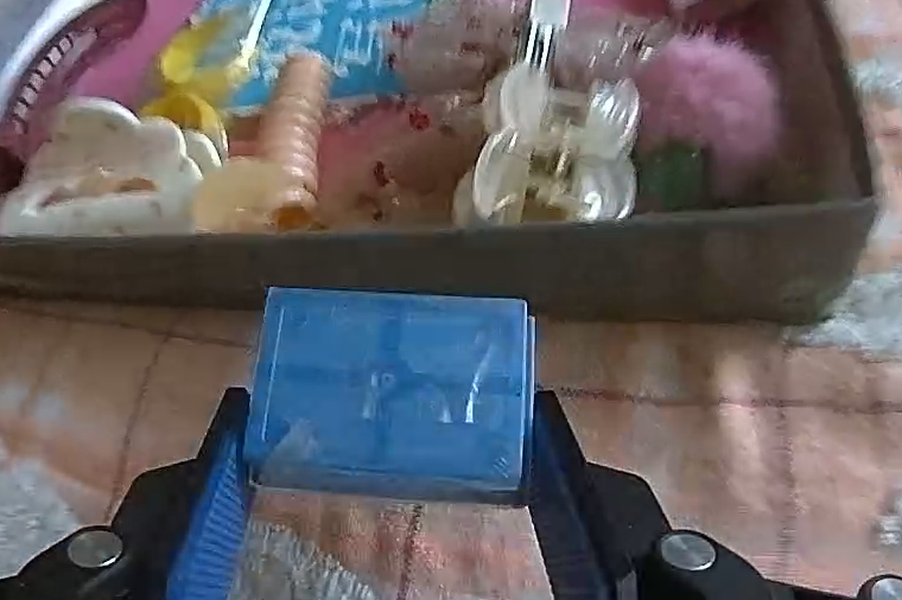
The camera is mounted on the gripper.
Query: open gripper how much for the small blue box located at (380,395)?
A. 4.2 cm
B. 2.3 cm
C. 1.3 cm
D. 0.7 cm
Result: A. 4.2 cm
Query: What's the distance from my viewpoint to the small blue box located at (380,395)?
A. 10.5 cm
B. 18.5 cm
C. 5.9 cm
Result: A. 10.5 cm
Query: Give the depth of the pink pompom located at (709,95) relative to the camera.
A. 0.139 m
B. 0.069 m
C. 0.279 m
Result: A. 0.139 m
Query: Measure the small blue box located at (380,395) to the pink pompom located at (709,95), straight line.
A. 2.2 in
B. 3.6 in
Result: B. 3.6 in
